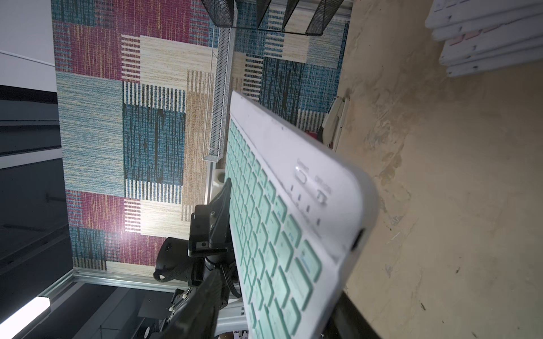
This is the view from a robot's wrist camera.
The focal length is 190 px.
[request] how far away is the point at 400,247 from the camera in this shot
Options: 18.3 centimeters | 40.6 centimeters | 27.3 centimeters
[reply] 27.3 centimeters
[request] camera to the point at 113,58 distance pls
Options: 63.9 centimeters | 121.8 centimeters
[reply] 63.9 centimeters
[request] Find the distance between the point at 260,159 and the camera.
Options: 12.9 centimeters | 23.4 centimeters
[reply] 12.9 centimeters
